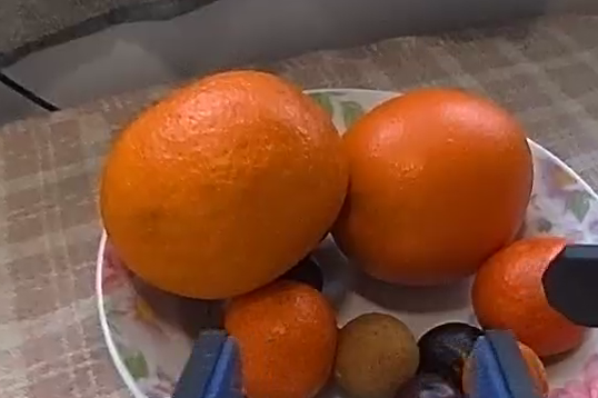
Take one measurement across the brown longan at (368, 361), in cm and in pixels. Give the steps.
Real size ≈ 2.4 cm
Opposite edges: (334, 357), (417, 368)
Size in the image = √((417 − 334)² + (368 − 357)²) = 84 px
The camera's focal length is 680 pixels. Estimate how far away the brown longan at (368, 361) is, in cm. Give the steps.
Distance from the camera = focal length × real size / size in the image = 680 × 2.4 / 84 = 19.4 cm
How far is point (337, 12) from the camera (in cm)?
37.9
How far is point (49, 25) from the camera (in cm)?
29.9
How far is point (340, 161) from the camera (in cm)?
19.8
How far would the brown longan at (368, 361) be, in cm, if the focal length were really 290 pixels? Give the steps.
Distance from the camera = focal length × real size / size in the image = 290 × 2.4 / 84 = 8.3 cm
